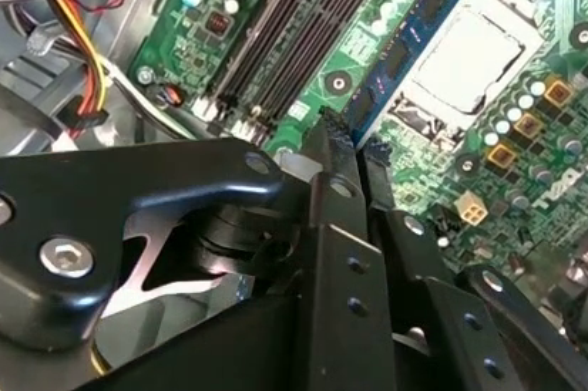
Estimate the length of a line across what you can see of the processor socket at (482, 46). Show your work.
Real span ≈ 5.4 cm
Edge pixels: (427, 113), (513, 9)
Apparent span = √((513 - 427)² + (113 - 9)²) = 135 px
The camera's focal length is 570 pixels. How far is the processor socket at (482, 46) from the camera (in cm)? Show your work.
Depth = focal length · real span / apparent span = 570 · 5.4 / 135 = 22.8 cm
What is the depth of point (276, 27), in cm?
23.0
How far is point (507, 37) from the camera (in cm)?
23.4
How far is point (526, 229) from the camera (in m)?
0.29
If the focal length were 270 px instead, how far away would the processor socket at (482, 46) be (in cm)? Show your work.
Depth = focal length · real span / apparent span = 270 · 5.4 / 135 = 10.8 cm
